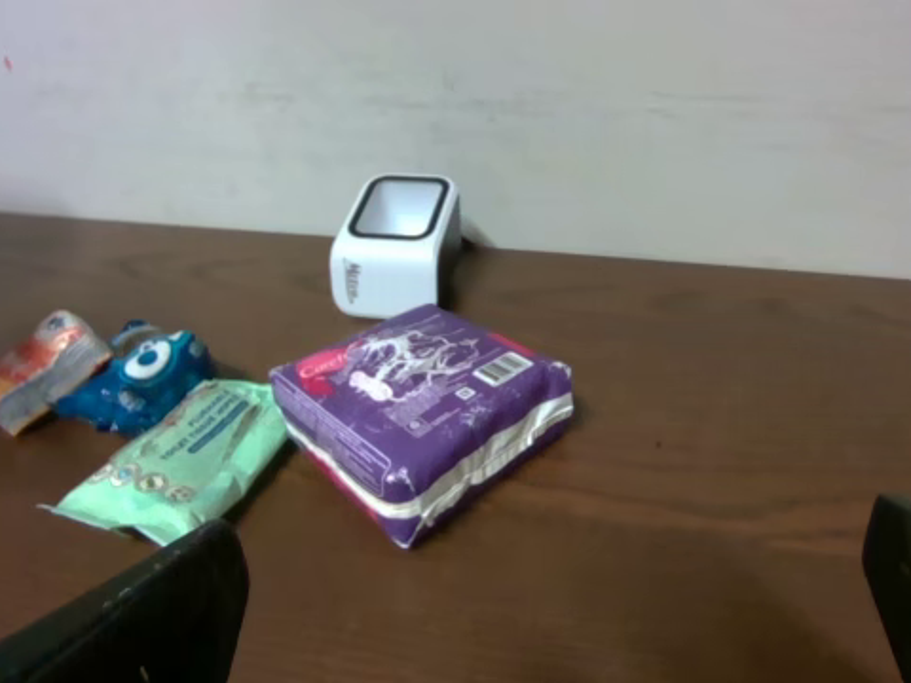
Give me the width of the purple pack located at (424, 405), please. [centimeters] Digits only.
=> 12.0
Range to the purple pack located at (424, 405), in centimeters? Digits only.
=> 30.9
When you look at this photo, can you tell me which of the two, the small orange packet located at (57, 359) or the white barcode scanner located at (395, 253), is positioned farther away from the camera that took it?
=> white barcode scanner
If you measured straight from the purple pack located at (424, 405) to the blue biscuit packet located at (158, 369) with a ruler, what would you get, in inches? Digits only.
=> 6.6
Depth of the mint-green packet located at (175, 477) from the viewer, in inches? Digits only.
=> 12.1
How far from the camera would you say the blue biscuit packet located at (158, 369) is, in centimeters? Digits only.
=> 35.1
